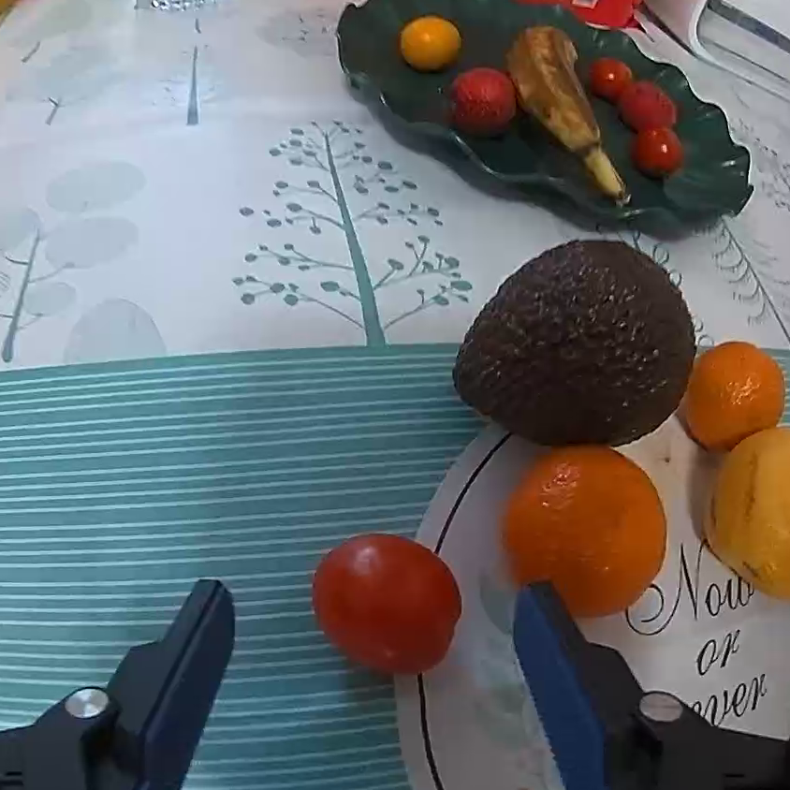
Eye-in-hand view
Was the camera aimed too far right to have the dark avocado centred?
no
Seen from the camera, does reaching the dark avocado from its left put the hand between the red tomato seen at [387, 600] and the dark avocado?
yes
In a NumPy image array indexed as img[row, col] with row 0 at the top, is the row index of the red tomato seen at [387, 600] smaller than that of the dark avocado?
no
